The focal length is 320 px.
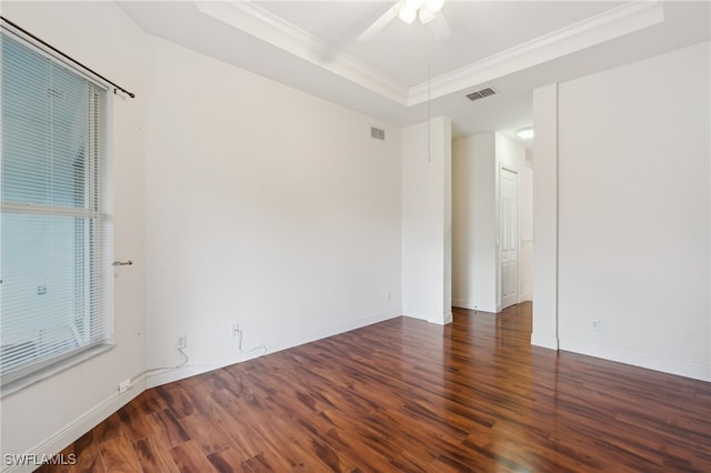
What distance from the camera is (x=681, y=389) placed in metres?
2.65

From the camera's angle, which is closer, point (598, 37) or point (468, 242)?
point (598, 37)

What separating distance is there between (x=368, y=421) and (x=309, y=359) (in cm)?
127

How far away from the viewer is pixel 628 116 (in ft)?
10.4

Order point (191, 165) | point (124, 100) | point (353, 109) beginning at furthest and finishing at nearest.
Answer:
point (353, 109)
point (191, 165)
point (124, 100)

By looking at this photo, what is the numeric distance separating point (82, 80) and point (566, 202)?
14.5 ft

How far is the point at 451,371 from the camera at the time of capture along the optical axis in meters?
3.00

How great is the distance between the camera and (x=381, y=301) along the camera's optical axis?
4785 millimetres

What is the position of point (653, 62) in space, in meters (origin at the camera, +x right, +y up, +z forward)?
(2.81, 1.64, 3.02)

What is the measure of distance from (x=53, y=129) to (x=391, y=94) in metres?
3.26

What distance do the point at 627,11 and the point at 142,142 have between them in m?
4.08

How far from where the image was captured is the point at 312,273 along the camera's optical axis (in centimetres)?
391

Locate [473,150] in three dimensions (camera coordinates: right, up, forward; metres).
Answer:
(2.04, 1.49, 5.54)

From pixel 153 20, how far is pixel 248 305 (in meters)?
2.58

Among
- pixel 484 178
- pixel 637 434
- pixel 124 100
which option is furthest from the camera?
pixel 484 178

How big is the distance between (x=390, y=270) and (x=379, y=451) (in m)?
3.16

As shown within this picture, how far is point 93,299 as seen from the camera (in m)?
2.25

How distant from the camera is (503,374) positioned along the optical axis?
2924mm

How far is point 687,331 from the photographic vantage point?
288 centimetres

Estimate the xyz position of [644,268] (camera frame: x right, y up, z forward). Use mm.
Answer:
(2786, -305, 3086)

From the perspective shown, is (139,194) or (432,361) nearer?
(139,194)

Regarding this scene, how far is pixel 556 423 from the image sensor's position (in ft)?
7.09

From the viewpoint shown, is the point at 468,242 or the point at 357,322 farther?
the point at 468,242
